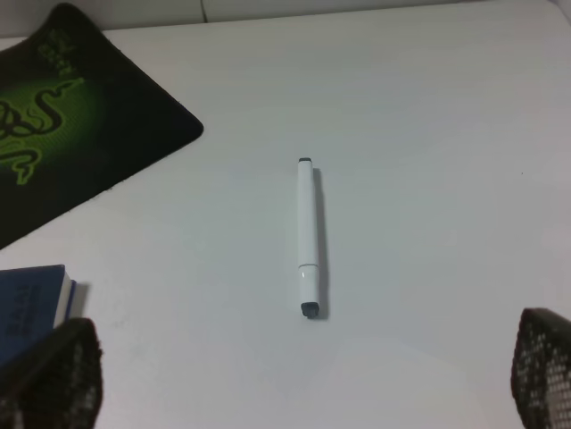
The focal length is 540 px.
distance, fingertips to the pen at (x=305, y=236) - 31.7 centimeters
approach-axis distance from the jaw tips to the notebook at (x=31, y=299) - 25.5 centimeters
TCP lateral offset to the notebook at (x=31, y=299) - 18.3 centimeters left
